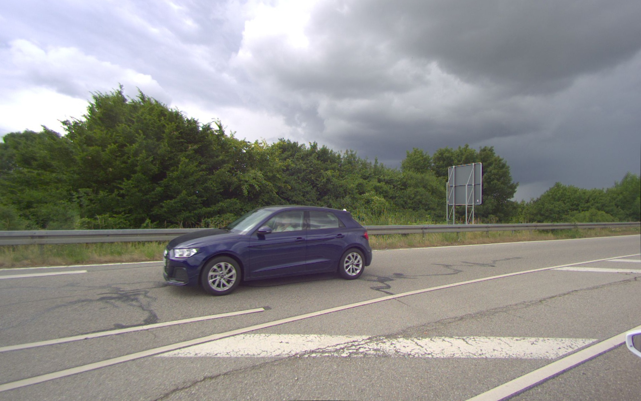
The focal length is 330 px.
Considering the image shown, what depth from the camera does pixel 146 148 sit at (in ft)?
46.6

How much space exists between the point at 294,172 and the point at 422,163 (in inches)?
661

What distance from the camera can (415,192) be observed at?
88.4 ft

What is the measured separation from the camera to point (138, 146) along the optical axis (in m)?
14.3

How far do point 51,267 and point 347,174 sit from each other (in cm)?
2097

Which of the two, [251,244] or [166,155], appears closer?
[251,244]

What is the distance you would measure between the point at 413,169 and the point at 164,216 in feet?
80.9

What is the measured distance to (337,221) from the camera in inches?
274

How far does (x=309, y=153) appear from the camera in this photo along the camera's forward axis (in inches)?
1011

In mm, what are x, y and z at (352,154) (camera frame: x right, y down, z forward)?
(2623, -4232, 29685)

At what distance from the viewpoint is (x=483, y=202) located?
3053 cm

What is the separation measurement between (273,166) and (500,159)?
2553cm

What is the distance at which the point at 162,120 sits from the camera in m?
15.3

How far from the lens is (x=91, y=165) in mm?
13779

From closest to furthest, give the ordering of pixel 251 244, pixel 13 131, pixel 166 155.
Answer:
pixel 251 244 < pixel 166 155 < pixel 13 131

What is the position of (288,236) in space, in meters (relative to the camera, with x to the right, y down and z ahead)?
(-0.62, 0.58, 5.83)

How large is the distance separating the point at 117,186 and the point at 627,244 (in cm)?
2195

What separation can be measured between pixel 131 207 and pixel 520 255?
581 inches

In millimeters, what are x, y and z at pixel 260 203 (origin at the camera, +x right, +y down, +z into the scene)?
(-3514, 40, 18395)

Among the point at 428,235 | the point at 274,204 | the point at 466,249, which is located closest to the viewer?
the point at 466,249

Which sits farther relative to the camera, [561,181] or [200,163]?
[561,181]

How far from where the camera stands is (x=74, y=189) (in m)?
13.9

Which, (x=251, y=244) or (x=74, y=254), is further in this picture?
(x=74, y=254)
